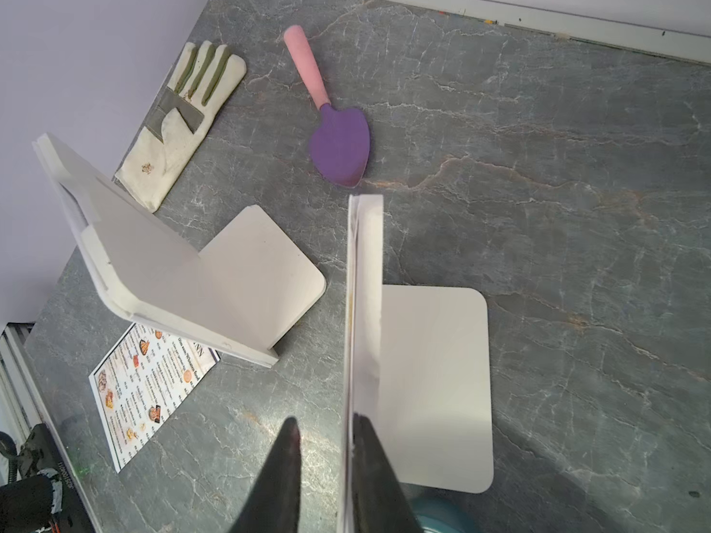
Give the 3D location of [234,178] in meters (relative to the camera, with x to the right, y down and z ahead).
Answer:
(-0.162, -0.110, 0.412)

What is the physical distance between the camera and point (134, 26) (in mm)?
466

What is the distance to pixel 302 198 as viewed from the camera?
37.1 centimetres

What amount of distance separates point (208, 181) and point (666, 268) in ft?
1.554

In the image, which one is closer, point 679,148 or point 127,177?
point 679,148

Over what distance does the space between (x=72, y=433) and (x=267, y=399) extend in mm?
344

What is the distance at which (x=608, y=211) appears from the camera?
27.5cm

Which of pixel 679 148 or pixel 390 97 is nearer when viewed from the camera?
pixel 679 148

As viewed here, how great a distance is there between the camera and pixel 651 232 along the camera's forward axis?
0.870ft

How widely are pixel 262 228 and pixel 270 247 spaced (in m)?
0.027

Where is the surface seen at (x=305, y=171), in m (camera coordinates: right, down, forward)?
(-0.061, -0.106, 0.377)

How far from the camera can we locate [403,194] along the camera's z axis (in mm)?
332

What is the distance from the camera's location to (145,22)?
1.557 ft

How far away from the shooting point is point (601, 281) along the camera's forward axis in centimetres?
27.0

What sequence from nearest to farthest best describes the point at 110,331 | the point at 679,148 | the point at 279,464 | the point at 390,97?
the point at 279,464 < the point at 679,148 < the point at 390,97 < the point at 110,331

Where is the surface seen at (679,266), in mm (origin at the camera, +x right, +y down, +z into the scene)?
(230, -1, 257)

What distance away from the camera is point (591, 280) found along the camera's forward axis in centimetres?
27.2

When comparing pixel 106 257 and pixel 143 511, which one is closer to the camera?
pixel 106 257

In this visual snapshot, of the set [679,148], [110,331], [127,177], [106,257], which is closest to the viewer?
[106,257]

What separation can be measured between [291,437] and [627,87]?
35.9 centimetres

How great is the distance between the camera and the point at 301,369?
33.6 centimetres

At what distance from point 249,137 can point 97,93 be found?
289mm

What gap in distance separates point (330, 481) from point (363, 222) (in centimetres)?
28.7
